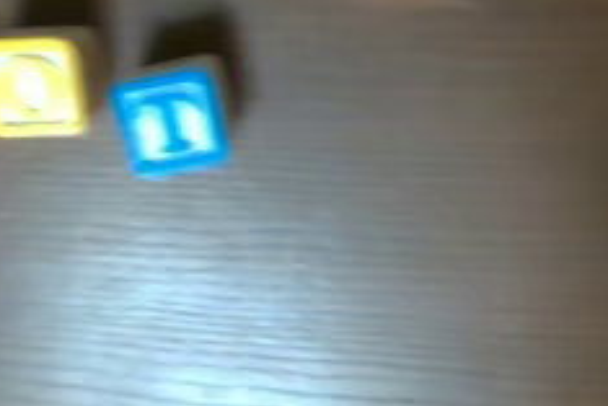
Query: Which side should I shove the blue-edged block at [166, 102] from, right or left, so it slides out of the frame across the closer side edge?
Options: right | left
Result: right
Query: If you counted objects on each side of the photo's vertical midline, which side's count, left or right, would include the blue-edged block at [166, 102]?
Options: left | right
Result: left
